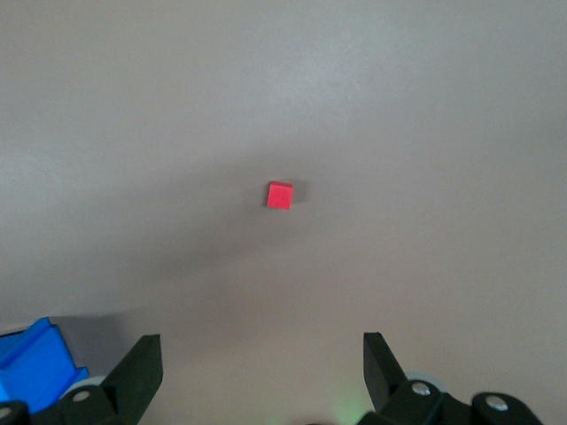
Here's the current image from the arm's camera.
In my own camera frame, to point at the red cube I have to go up.
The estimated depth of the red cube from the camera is 21 in.
